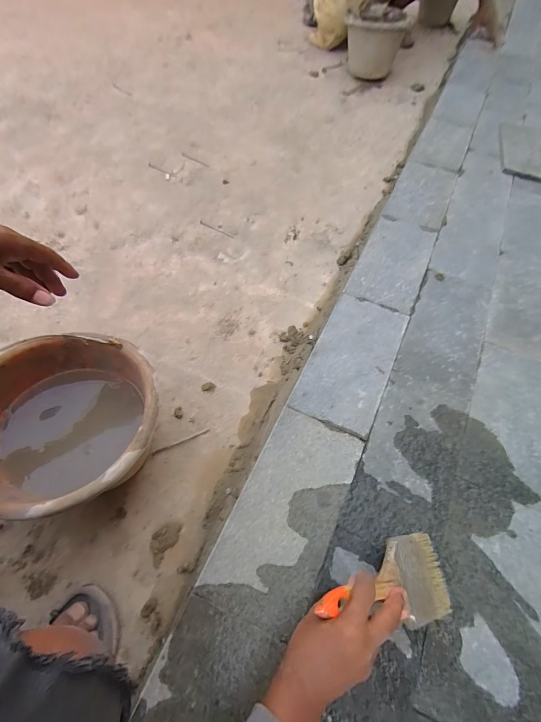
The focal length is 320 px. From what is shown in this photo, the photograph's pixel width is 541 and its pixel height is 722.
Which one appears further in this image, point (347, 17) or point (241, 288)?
point (347, 17)

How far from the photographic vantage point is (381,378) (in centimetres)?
57.8

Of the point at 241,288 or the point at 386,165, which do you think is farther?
the point at 386,165

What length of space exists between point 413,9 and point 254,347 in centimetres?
201.3

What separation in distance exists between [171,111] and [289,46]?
79.0cm

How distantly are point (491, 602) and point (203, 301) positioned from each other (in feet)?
2.44

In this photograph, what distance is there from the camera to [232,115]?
1265mm

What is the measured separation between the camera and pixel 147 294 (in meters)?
0.77

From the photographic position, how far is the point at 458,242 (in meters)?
0.79

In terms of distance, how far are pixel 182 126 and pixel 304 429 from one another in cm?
113.2

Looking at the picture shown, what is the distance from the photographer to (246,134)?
1223 millimetres

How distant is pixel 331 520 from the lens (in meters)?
0.44

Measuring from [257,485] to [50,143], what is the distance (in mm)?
1271

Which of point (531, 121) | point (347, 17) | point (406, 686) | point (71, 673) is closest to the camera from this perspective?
point (71, 673)

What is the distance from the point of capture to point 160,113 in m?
1.24

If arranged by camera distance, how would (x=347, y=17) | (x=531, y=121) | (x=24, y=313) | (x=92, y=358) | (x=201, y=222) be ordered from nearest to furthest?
1. (x=92, y=358)
2. (x=24, y=313)
3. (x=201, y=222)
4. (x=531, y=121)
5. (x=347, y=17)

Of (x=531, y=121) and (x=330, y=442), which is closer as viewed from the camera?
(x=330, y=442)

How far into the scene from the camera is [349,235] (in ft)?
2.91

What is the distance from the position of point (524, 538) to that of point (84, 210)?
1212 millimetres

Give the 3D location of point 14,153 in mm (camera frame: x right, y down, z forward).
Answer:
(-798, -630, 1118)

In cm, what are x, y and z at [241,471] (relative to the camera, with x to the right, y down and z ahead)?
(-4.8, 20.2, 54.0)

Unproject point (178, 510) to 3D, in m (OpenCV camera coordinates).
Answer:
(-0.151, 0.254, 0.509)

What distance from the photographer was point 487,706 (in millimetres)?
328
